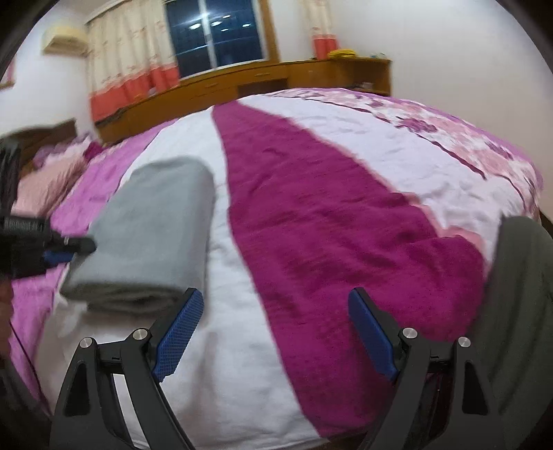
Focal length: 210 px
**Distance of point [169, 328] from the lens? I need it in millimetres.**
73 mm

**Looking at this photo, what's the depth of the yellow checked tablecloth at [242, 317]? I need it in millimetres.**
Can't see any yellow checked tablecloth

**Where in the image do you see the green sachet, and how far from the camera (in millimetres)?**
No green sachet visible

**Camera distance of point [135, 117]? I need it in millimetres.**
1689 mm

